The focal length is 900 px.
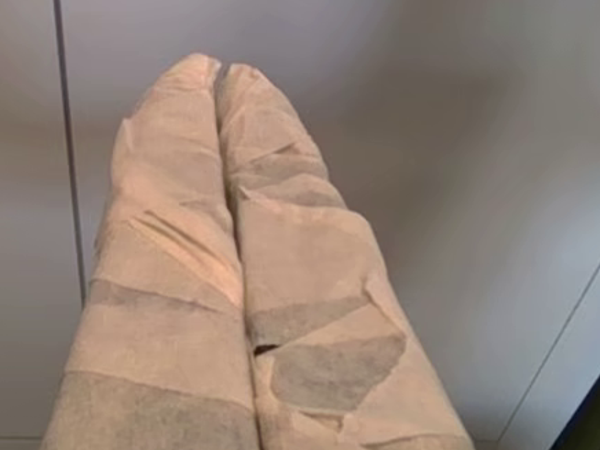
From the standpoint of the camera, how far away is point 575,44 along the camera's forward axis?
2.077 ft

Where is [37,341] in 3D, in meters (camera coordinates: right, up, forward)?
(-0.238, -0.107, 0.796)

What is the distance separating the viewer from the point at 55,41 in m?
0.543

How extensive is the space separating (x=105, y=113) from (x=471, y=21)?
0.248 m

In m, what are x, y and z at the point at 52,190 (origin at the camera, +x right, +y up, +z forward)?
(-0.184, 0.025, 0.646)

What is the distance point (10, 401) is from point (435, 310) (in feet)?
1.371

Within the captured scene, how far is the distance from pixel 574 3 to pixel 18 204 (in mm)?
409

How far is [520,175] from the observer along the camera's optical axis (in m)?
0.732

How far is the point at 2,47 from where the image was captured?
53.6cm

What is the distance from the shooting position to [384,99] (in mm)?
641

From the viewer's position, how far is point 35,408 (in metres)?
0.884

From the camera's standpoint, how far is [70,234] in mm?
688

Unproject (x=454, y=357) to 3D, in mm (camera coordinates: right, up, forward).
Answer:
(145, -127, 932)

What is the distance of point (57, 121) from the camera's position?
0.595 meters

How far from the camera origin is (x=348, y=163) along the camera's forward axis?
68.5cm
